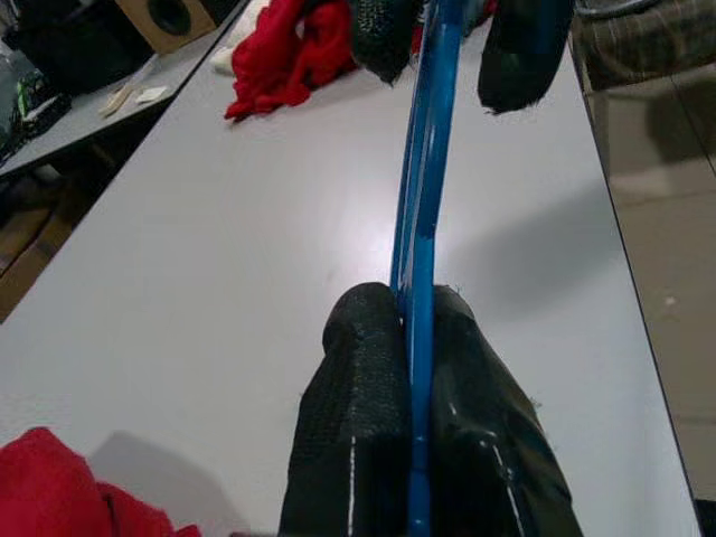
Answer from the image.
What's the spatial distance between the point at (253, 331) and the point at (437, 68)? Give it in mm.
296 millimetres
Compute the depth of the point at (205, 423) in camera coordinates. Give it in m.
0.314 metres
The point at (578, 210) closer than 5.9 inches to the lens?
No
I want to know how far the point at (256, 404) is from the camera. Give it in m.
0.306 metres
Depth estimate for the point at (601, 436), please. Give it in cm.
21.0 centimetres
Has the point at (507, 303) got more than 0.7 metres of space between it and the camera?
No
